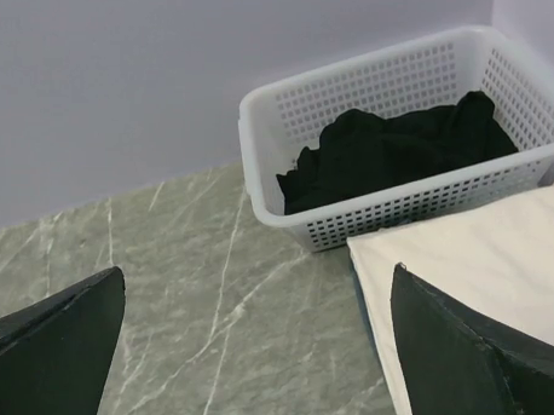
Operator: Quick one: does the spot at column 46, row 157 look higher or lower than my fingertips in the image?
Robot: Higher.
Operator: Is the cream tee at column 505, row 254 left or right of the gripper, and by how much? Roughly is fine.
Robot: Right by 22 cm.
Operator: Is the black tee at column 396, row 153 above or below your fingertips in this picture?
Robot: Above.
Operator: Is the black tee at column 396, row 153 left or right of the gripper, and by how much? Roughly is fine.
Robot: Right by 14 cm.
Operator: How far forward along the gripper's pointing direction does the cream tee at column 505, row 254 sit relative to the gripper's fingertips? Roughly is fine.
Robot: 18 cm.
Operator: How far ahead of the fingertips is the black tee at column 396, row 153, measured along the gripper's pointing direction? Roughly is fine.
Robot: 33 cm.
